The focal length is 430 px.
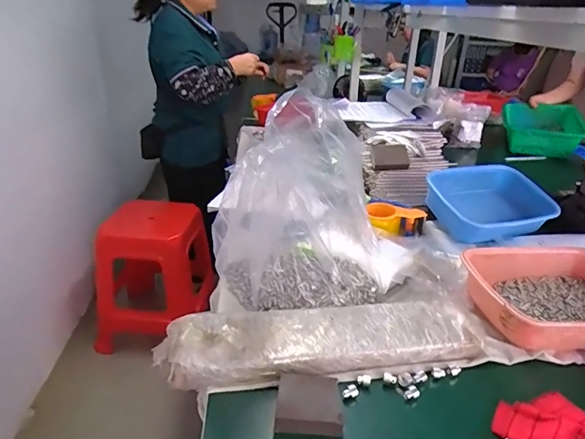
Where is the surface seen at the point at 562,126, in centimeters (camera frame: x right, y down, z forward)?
(102.4, -35.2, 160.5)

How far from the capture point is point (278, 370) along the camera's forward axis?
565 mm

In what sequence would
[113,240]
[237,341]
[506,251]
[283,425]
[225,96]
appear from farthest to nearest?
[225,96] > [113,240] > [506,251] > [237,341] > [283,425]

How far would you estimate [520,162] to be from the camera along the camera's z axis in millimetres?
1426

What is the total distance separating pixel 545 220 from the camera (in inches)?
37.67

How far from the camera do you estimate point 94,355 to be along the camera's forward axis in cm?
152.5

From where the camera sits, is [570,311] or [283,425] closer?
[283,425]

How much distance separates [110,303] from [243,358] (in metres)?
1.03

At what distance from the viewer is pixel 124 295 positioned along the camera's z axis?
1.69m

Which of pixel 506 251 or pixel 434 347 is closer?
pixel 434 347

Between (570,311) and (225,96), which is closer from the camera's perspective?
(570,311)

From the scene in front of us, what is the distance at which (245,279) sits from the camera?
754 millimetres

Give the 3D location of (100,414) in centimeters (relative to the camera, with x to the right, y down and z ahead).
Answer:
(-69.0, 70.2, 157.9)

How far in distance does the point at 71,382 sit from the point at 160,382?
29.6 centimetres

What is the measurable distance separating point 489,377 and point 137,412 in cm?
139.5

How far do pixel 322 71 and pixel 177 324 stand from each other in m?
1.49

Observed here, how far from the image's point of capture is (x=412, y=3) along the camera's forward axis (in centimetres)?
106.6

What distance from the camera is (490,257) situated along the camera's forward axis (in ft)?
2.49

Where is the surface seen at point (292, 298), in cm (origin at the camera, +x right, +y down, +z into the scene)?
(0.0, 12.6, 69.3)

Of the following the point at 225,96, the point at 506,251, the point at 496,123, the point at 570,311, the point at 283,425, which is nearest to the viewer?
the point at 283,425

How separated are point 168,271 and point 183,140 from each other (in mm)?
440

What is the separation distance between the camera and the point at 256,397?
56.3cm

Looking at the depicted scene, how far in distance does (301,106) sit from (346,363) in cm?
36.1
